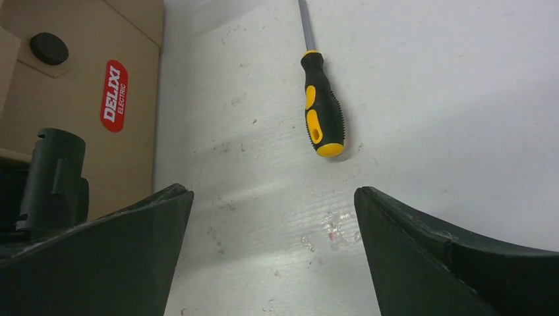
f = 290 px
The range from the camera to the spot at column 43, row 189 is 13.3 centimetres.
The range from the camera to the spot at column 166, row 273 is 12.1 centimetres.
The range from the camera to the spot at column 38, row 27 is 21.4 centimetres.
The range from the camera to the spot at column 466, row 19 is 22.7 centimetres.
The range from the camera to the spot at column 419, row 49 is 23.5 centimetres.
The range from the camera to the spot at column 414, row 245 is 8.7 centimetres.
